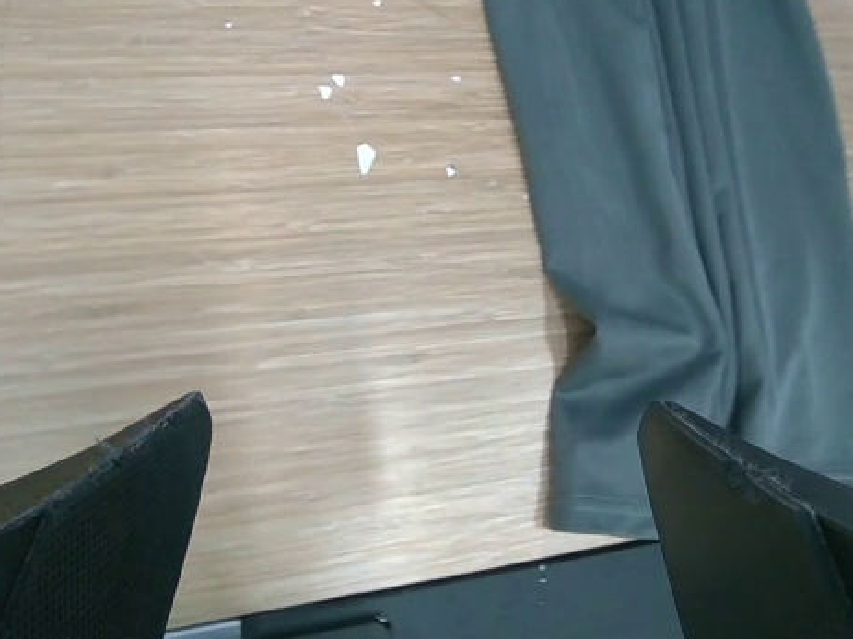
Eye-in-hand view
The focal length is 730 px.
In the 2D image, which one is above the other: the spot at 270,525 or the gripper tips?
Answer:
the gripper tips
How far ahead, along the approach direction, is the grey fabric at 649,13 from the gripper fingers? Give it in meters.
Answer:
0.345 meters
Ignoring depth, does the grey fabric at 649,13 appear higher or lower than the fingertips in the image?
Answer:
higher
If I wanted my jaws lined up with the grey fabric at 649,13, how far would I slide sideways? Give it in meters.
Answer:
0.129 meters to the right
